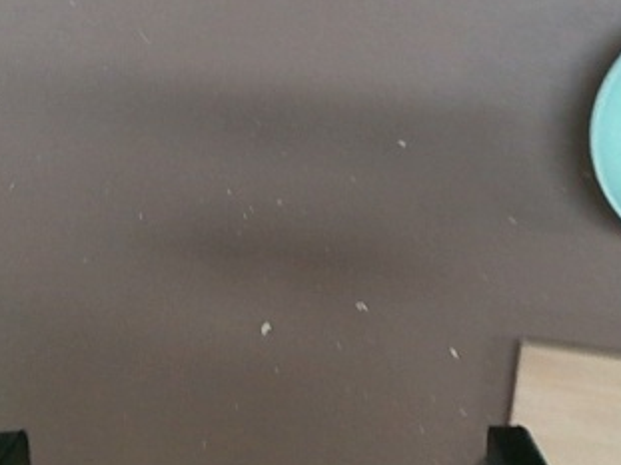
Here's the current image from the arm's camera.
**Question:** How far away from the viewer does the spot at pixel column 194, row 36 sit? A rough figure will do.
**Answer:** 0.49 metres

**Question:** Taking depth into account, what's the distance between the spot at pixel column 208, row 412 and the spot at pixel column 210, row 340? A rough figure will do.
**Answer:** 0.05 metres

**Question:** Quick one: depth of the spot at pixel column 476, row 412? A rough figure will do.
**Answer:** 0.50 metres

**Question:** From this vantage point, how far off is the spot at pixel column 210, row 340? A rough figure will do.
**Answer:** 0.53 metres

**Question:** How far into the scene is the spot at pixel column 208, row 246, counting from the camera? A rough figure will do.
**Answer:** 0.51 metres

